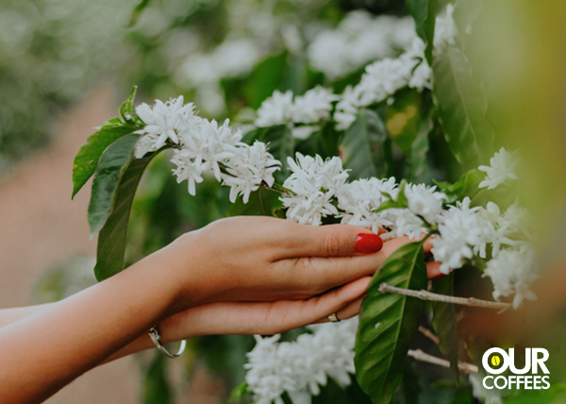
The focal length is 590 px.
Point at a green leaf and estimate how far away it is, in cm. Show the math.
Position in the image: (119, 216)
Edges: (100, 280), (132, 146)
Apparent span = √((132 − 100)² + (280 − 146)²) = 138 px
Physical span ≈ 9.1 cm
Depth = focal length × physical span ÷ apparent span = 590 × 9.1 ÷ 138 = 38.9 cm
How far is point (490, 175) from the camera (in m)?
0.379
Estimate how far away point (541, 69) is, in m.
0.172
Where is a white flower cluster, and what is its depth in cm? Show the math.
Position in the image: (204, 149)
Edges: (136, 111), (272, 183)
Apparent span = √((272 − 136)² + (183 − 111)²) = 154 px
Physical span ≈ 9.8 cm
Depth = focal length × physical span ÷ apparent span = 590 × 9.8 ÷ 154 = 37.5 cm
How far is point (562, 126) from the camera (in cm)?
16.9
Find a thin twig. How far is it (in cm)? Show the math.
Position in the image: (442, 297)
Edges: (379, 288), (508, 307)
Apparent span = √((508 − 379)² + (307 − 288)²) = 130 px
Physical span ≈ 8.0 cm
Depth = focal length × physical span ÷ apparent span = 590 × 8.0 ÷ 130 = 36.3 cm
